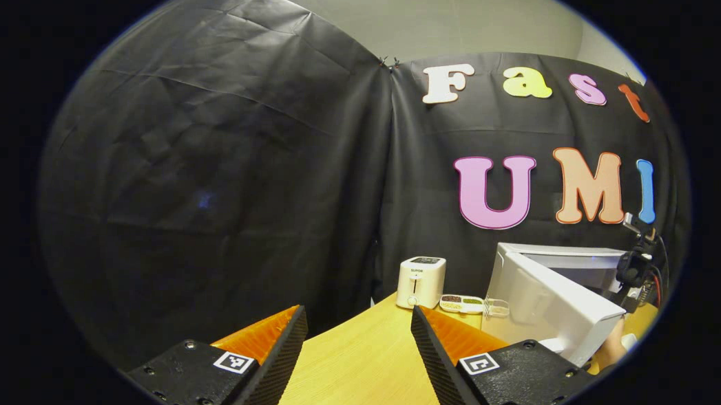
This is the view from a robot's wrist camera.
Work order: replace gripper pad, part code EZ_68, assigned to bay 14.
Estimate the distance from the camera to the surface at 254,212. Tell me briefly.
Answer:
Depth: 18.6 in.
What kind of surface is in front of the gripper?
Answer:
It is a yellowish, light wood-coloured tabletop.
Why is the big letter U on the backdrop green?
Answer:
The letter U isn't green; it is a pinkish purple.
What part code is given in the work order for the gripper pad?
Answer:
The part code given is EZ_68.
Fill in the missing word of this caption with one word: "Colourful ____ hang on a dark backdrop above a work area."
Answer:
Letters
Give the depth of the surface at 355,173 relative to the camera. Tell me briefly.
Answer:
30.9 in.
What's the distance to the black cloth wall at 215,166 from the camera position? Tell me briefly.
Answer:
Close to 15.5 in.
